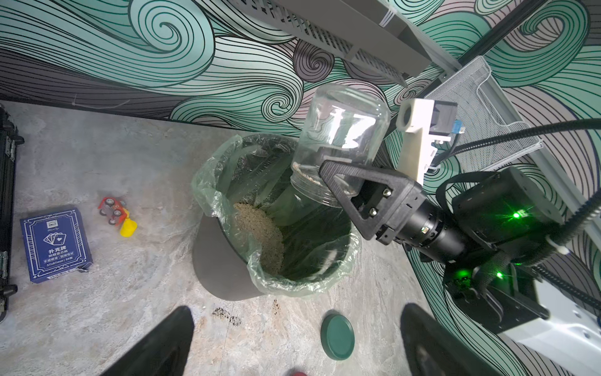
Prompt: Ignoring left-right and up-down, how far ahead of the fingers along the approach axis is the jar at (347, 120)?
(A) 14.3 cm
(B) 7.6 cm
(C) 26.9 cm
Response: A

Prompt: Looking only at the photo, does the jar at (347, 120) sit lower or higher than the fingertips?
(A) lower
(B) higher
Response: B

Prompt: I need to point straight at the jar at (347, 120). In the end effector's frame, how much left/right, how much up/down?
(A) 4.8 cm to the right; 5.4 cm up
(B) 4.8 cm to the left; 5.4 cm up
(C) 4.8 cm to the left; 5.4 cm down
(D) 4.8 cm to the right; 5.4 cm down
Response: A

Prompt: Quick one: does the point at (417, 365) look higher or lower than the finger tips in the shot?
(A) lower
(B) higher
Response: A

